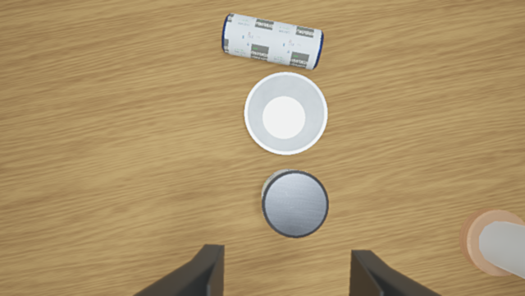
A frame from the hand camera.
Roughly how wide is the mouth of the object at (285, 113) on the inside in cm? 10.2
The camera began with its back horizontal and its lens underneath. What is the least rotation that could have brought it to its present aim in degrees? 3
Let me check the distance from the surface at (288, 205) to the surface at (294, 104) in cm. 17.0
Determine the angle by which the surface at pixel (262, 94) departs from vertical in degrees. 31
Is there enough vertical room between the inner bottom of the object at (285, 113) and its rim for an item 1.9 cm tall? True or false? True.
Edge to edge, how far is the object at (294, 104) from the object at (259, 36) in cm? 1.8
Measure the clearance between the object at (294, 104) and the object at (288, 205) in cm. 2.0
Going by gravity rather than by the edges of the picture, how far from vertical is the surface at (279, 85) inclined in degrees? 30
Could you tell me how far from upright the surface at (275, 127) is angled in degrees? 90
